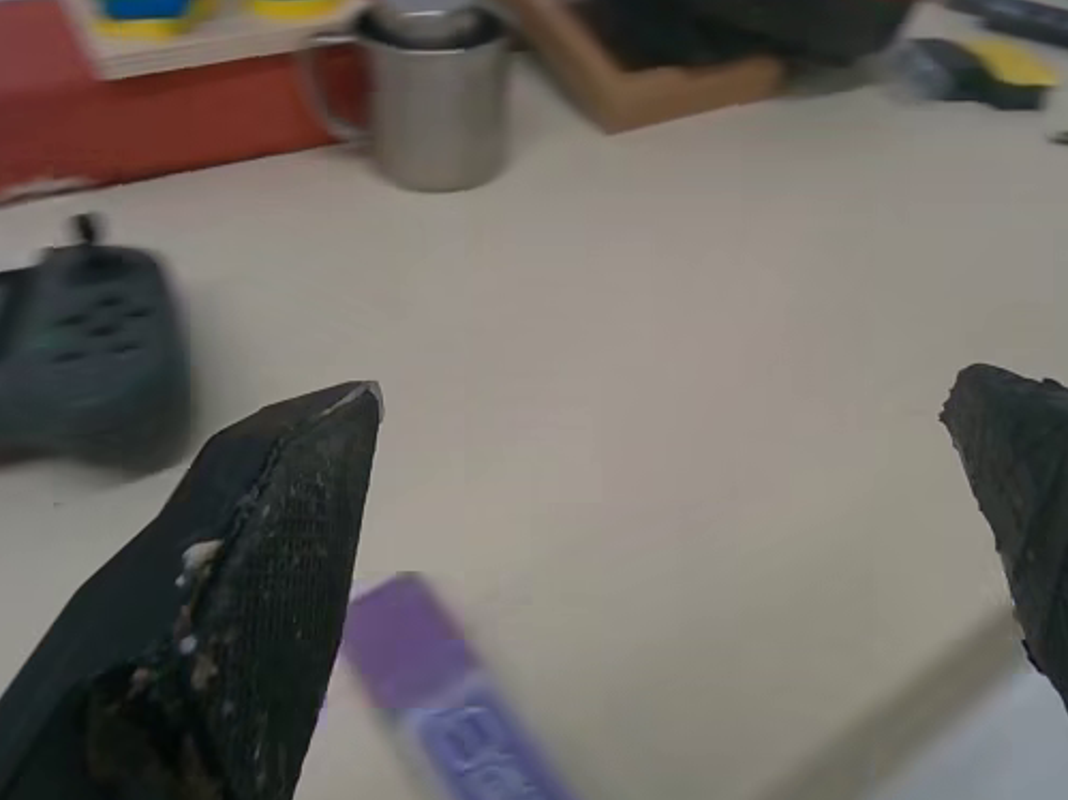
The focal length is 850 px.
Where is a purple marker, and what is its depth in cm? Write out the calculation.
Location: (422, 674)
Edges: (422, 763), (504, 705)
Apparent size = sqrt((504 - 422)^2 + (763 - 705)^2) = 100 px
Real size ≈ 2.3 cm
Depth = focal length * real size / apparent size = 850 * 2.3 / 100 = 19.5 cm
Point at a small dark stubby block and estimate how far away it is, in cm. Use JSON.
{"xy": [157, 721], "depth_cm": 5.7}
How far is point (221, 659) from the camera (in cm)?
6.2
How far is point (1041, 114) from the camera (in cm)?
51.3
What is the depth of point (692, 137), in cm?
45.9
